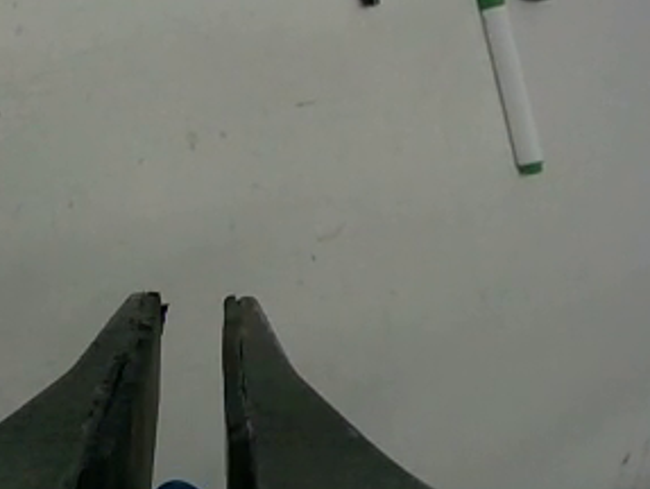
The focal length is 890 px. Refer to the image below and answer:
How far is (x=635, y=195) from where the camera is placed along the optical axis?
1.885ft

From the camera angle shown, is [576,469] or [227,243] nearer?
[227,243]

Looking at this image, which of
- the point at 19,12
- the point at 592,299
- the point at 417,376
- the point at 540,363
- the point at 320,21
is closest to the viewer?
the point at 19,12

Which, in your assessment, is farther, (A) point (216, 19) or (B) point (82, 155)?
(A) point (216, 19)

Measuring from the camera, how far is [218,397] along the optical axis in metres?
0.34

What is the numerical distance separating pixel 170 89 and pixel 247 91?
38 millimetres

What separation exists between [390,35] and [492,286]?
141 mm

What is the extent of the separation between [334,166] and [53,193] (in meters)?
0.14

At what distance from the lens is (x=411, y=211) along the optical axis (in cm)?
42.7

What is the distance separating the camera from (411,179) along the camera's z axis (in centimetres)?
42.8

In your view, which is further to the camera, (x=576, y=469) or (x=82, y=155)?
(x=576, y=469)

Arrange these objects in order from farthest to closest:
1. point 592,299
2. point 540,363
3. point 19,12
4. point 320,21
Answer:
point 592,299 → point 540,363 → point 320,21 → point 19,12

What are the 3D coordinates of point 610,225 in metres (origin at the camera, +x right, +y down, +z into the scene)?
(0.172, -0.013, 0.551)

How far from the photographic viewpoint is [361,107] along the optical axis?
1.336 feet

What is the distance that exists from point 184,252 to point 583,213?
0.28 metres

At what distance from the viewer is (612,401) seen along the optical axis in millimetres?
543

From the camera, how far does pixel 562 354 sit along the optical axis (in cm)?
50.8

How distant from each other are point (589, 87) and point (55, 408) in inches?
19.76

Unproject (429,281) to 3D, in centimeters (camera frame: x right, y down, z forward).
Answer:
(4.9, 1.7, 43.4)

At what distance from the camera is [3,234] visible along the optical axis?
287 millimetres

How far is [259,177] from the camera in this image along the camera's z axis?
1.192 ft

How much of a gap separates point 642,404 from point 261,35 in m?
0.35

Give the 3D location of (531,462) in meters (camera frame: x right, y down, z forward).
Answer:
(0.107, 0.114, 0.484)
